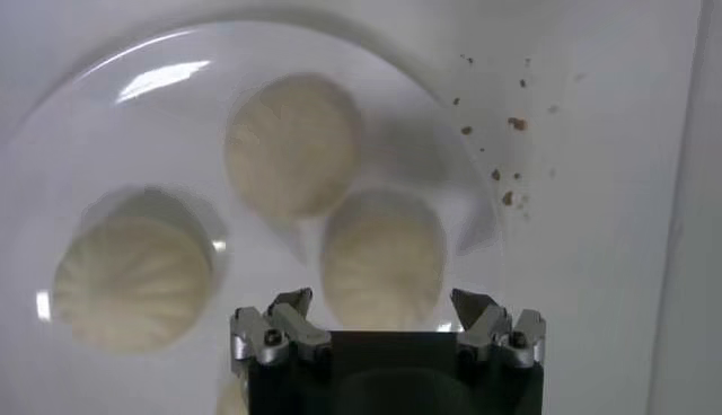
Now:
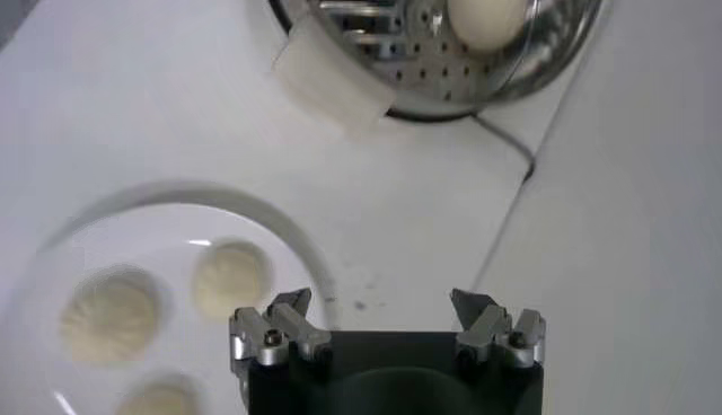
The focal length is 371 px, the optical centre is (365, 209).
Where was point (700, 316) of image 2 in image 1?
out of view
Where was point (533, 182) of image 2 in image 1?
out of view
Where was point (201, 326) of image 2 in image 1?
[239, 241]
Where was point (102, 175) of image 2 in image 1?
out of view
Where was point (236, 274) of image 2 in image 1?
[261, 143]
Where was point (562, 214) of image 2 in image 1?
out of view
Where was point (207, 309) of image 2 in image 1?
[237, 212]
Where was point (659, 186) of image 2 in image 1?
out of view
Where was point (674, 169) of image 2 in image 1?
out of view
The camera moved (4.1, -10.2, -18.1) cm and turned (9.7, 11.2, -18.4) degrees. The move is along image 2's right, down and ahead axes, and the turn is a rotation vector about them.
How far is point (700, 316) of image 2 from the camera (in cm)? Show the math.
In image 1: out of view, so can't triangulate
Depth by eye ≈ 70.2 cm
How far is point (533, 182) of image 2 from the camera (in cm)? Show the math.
In image 1: out of view, so can't triangulate
Depth by eye ≈ 55.3 cm
